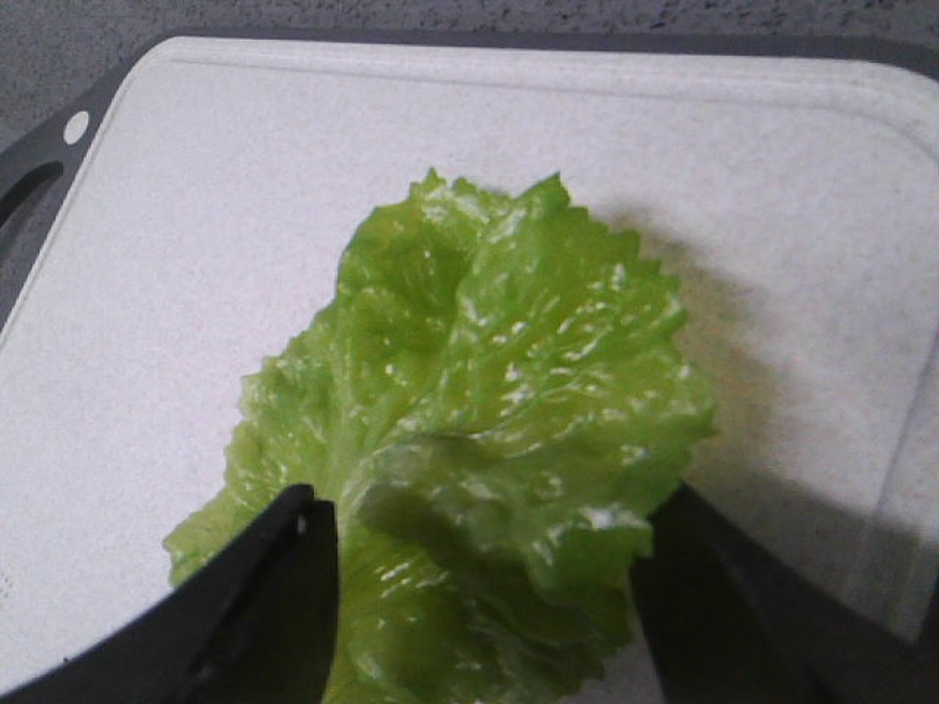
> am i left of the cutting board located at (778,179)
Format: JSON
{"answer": true}
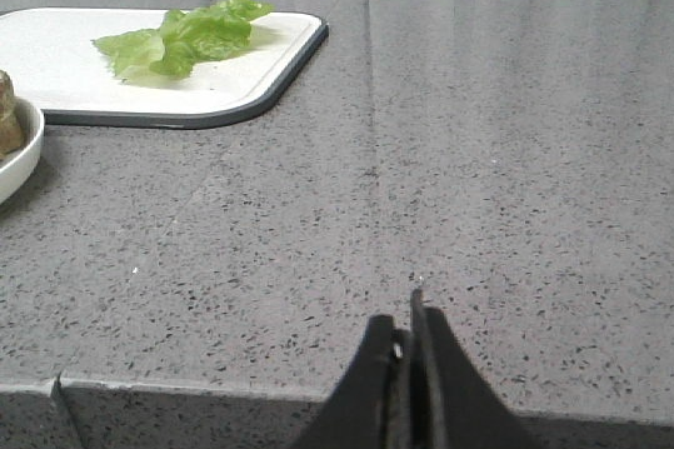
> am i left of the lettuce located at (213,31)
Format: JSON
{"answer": false}
